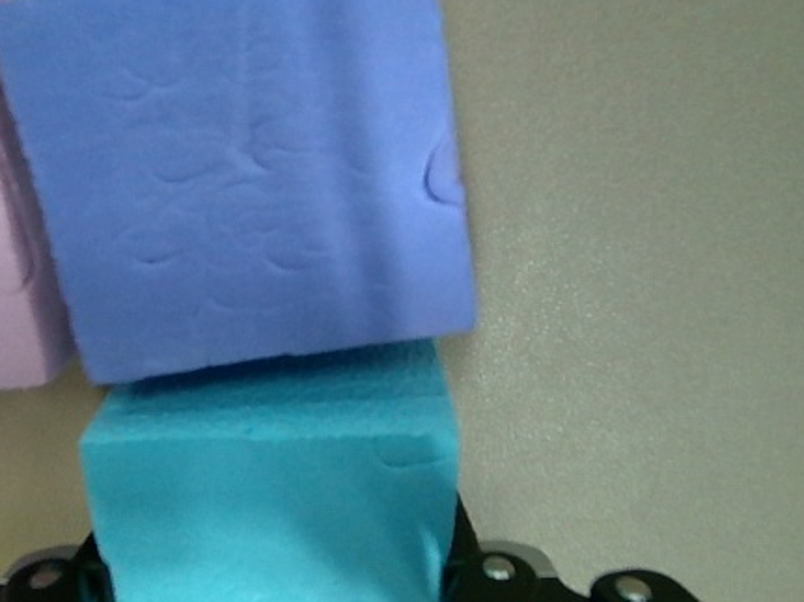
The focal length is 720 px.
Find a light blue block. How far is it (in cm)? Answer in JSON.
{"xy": [271, 500], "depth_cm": 11.2}
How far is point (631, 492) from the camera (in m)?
0.183
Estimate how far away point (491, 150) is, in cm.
16.0
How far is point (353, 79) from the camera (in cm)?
9.7
